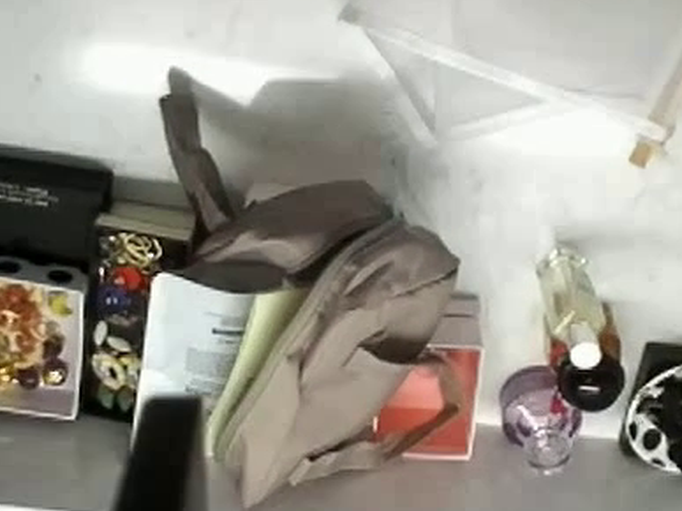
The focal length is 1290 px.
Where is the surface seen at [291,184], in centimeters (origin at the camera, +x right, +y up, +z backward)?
(-3.5, 4.9, -89.1)

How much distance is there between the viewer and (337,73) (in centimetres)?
85.3

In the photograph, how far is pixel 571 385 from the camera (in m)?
0.89

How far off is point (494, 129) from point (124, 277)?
0.27m

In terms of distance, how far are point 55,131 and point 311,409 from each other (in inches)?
10.25

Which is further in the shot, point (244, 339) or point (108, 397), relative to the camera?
point (108, 397)

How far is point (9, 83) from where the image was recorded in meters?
0.86

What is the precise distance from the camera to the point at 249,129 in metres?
0.87

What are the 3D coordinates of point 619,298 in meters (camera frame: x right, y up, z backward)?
(0.200, -0.032, -0.938)

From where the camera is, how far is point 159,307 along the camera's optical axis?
0.83 meters

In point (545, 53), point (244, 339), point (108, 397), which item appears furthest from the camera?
point (108, 397)

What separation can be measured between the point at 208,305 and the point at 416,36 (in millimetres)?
220

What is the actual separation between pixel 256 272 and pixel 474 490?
26.3 centimetres

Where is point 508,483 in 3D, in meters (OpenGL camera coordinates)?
(0.122, -0.168, -0.946)

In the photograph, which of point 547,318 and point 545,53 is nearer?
point 545,53

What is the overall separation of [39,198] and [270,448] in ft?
0.75

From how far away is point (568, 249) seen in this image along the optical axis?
0.92 metres

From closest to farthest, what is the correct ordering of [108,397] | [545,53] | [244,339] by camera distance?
[244,339] → [545,53] → [108,397]

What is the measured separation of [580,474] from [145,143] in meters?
0.40

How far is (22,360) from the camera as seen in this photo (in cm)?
89.9

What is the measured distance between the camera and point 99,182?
870 millimetres

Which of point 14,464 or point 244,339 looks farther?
point 14,464

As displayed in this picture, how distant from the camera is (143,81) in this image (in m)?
0.86
